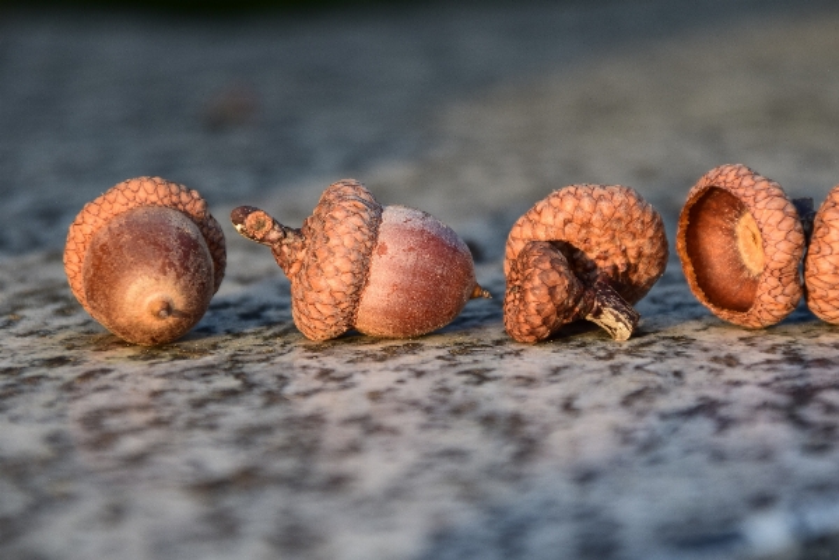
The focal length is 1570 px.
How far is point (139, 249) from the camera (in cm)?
17.4
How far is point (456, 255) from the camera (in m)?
0.18
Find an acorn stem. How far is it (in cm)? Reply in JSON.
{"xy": [269, 234], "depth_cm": 17.8}
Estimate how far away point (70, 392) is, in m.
0.17
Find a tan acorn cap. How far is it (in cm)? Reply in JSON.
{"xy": [741, 247], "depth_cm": 18.3}
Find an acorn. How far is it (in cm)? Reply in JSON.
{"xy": [365, 266], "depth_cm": 17.5}
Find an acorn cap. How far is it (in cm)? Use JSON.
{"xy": [597, 235], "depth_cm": 18.1}
